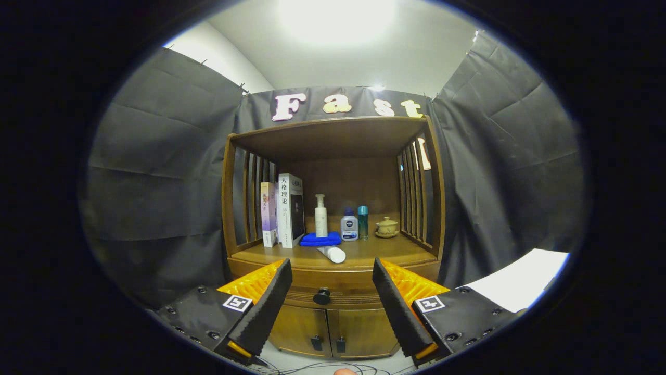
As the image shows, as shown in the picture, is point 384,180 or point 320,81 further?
point 320,81

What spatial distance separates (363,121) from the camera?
1.266 ft

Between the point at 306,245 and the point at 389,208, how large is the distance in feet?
1.204

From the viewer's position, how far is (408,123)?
38.3 centimetres

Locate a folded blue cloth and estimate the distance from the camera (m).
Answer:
(321, 239), 0.534 m

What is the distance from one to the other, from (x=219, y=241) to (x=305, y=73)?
3174mm

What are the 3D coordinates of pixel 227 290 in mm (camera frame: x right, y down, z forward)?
(-70, 69, 74)

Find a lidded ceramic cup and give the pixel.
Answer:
(387, 227)

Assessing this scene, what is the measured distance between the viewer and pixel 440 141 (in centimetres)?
120.1

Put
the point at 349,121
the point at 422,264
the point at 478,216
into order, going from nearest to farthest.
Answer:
the point at 422,264 < the point at 349,121 < the point at 478,216

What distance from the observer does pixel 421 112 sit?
1356 millimetres

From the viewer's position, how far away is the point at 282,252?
0.454m

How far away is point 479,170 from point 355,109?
1.186 m

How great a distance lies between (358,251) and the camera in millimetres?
460

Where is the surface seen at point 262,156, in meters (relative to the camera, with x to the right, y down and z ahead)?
(-0.287, -0.167, 0.594)

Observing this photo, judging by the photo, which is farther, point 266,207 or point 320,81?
point 320,81

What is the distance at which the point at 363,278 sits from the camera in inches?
13.03

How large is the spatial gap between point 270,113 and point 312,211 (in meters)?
1.212

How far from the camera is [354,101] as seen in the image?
1395 millimetres

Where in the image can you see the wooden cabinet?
[333,317]
